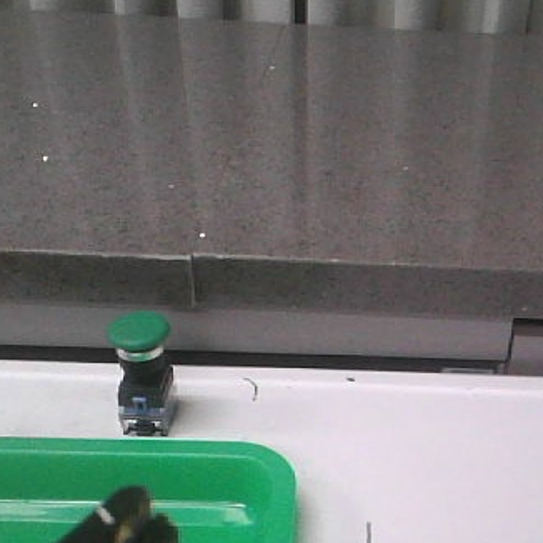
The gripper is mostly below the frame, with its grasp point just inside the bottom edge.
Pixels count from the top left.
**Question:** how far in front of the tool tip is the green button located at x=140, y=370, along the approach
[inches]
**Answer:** 14.4 inches

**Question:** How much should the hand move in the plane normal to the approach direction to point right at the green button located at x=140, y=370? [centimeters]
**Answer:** Left 14.4 centimeters, down 14.0 centimeters

